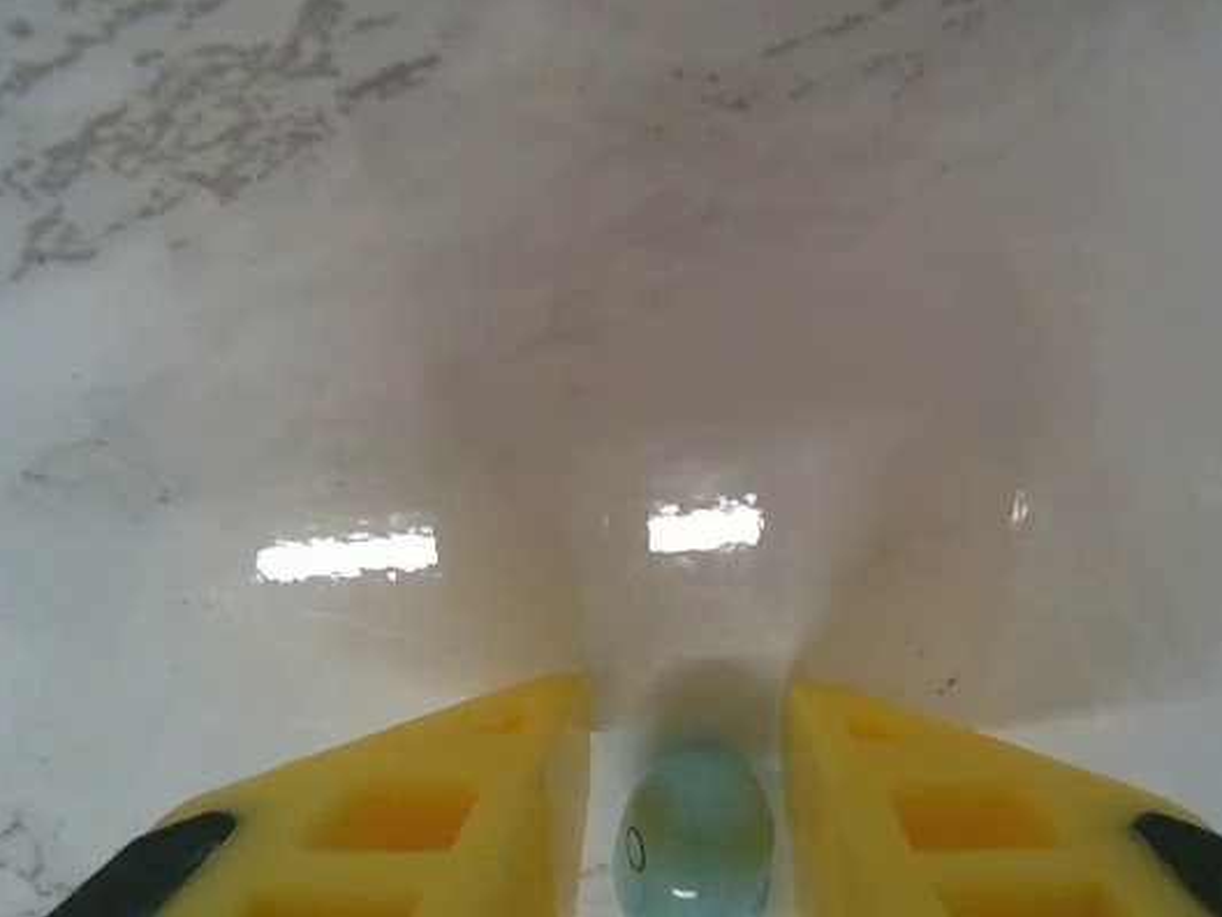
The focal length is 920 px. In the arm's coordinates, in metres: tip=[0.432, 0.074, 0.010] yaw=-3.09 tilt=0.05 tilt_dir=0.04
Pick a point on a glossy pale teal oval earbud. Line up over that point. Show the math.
Glossy pale teal oval earbud: pixel (695, 839)
Going straight down, the gripper lands at: (686, 717)
Offset right in the image ≈ 0.001 m
Offset up in the image ≈ -0.006 m
Image right, in the arm's axes = (cos(yaw), sin(yaw)) = (cos(-3.09), sin(-3.09)) = (-0.999, -0.052)
Image up, in the arm's axes = (-sin(yaw), cos(yaw)) = (0.052, -0.999)
Move = offset right × image right + offset up × image up = 0.001 × (-0.999, -0.052) + (-0.006) × (0.052, -0.999) = (-0.001, 0.006) m
Goal = tip + move = (0.432, 0.074) + (-0.001, 0.006) = (0.431, 0.080) m
Distance to move = √((-0.001)² + 0.006²) = 0.006 m
Lined up before moving (within 0.02 m)? 0.006 < 0.02, so yes
